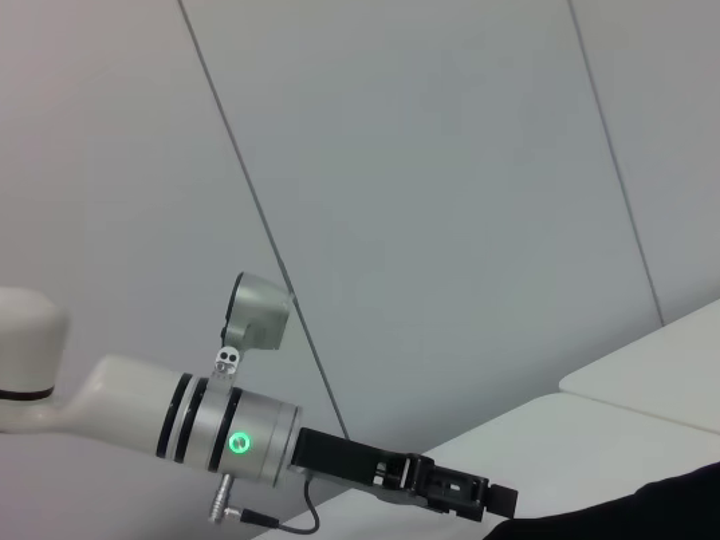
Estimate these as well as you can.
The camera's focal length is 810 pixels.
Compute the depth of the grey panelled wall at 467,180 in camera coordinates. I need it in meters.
about 0.865 m

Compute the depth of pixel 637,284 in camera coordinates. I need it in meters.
about 0.932 m

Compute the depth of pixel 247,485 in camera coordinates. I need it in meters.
about 0.820 m

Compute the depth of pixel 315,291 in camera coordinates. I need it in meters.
about 0.831 m

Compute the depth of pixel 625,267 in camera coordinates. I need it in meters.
about 0.926 m

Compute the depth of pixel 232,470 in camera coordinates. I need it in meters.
about 0.519 m

